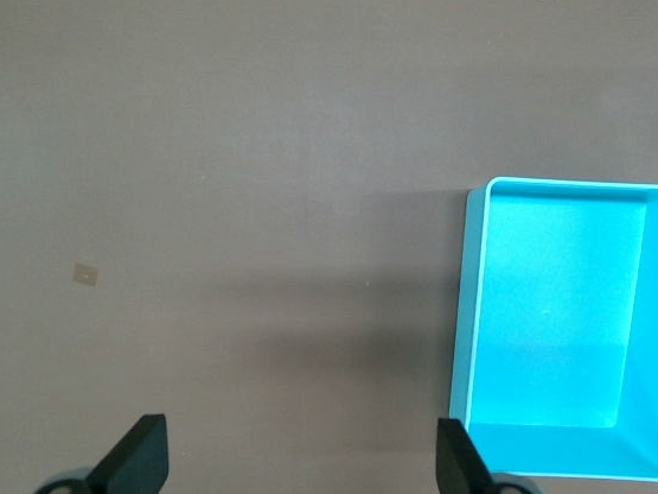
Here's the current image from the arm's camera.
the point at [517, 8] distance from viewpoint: 54 cm
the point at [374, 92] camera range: 55 cm
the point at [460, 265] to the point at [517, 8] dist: 31 cm
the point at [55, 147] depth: 56 cm
